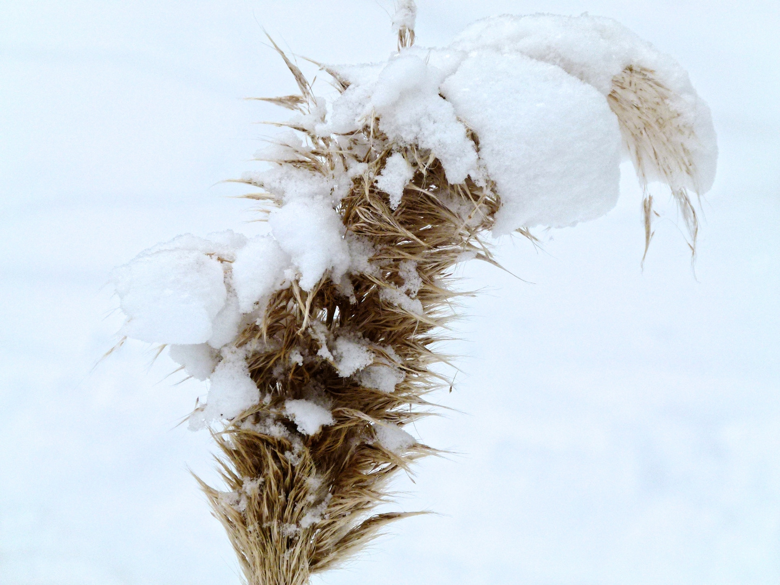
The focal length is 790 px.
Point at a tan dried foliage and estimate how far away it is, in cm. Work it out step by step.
Position in the image: (655, 141)
Endpoints: (632, 66), (691, 253)
Size in the image = √((691 - 632)² + (253 - 66)²) = 196 px
Physical size ≈ 6.3 cm
Depth = focal length · physical size / size in the image = 790 · 6.3 / 196 = 25.4 cm
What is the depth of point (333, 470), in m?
0.252
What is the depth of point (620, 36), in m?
0.242
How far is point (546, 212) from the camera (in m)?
0.236
